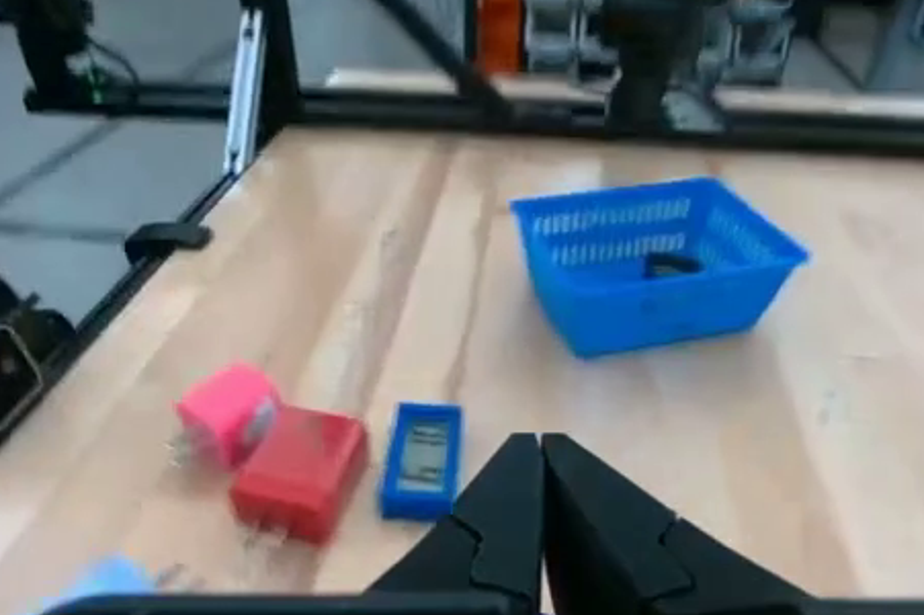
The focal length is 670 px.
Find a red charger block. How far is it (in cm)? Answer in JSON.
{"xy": [298, 476], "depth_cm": 29.4}
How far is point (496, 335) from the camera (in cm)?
41.8
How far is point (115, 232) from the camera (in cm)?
208.2
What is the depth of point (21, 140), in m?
2.66
